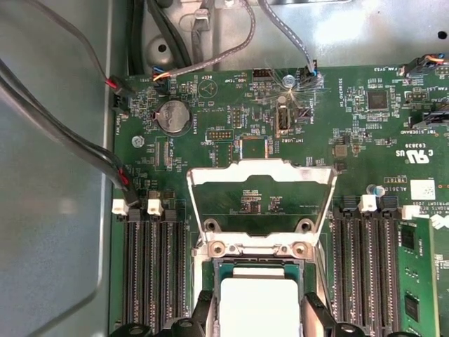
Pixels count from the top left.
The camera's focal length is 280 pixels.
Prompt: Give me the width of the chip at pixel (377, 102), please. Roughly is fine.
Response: 0.01 m.

